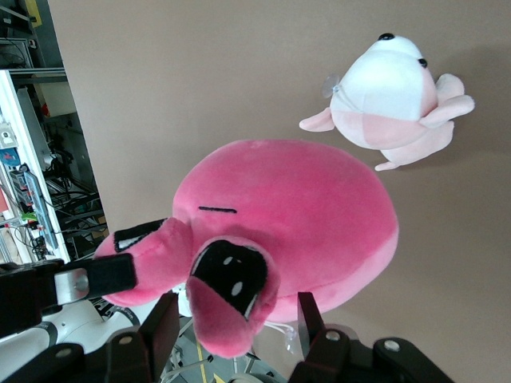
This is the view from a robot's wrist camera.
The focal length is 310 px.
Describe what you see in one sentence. Two plush toys, a large bright pink one and a smaller white and pale pink one, are on a plain beige-brown surface, with black gripper parts at the bottom of the view.
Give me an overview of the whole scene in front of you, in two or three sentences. A plump, bright pink plush with black patches on its limbs is near the middle of the view, close to the black gripper parts. A smaller white and pale pink plush lies toward the upper right on a beige-brown surface. Along the left edge, past the surface, there is a cluttered area with cables and equipment.
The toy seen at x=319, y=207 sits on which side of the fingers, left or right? right
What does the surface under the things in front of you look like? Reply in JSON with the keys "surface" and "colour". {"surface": "smooth, plain, flat surface", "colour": "beige-brown"}
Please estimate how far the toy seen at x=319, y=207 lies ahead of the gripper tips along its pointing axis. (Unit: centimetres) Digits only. 3
